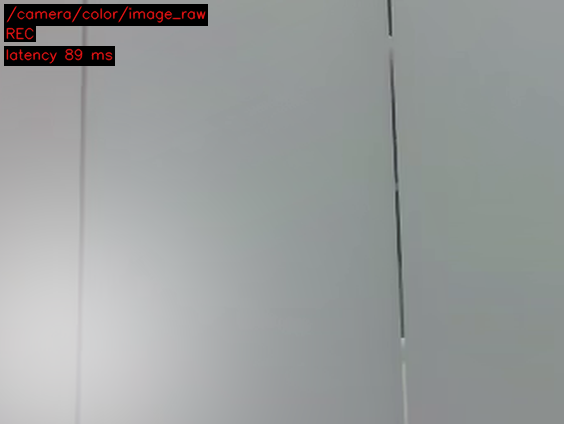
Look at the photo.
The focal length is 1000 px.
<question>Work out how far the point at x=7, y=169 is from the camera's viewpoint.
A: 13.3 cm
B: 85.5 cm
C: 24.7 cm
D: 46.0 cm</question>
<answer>D</answer>
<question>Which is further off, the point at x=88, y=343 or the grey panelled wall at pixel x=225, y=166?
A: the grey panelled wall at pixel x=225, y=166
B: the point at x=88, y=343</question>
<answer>A</answer>
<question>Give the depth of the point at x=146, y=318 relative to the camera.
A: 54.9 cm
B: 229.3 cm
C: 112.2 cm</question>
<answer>A</answer>
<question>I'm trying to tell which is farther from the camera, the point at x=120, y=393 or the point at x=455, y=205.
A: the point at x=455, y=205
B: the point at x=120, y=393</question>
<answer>A</answer>
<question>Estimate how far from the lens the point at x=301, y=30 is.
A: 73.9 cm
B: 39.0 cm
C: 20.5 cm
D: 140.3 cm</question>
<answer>A</answer>
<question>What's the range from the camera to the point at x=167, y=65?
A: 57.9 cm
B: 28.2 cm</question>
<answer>A</answer>
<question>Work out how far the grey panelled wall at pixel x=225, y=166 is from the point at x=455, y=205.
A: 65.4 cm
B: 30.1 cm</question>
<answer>B</answer>
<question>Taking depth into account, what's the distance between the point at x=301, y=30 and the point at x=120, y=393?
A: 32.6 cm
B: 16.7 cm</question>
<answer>A</answer>
